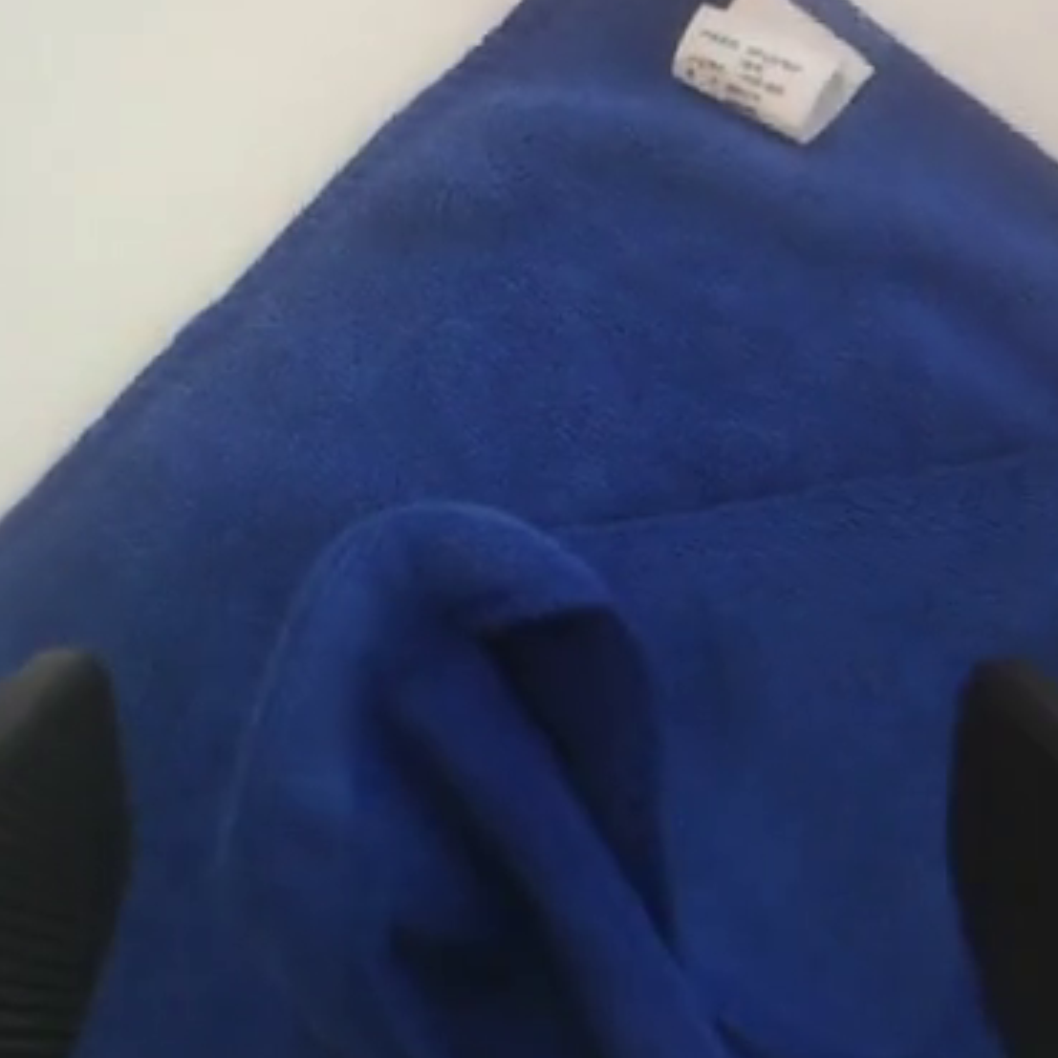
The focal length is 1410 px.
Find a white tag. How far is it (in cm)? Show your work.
Pixel: (772, 58)
Edge pixels: (697, 9), (835, 113)
Apparent size = √((835 - 697)² + (113 - 9)²) = 173 px
Actual size ≈ 3.0 cm
Distance = focal length · actual size / apparent size = 1410 · 3.0 / 173 = 24.5 cm
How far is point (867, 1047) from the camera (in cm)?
18.8
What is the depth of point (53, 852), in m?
0.09
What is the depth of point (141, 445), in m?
0.23
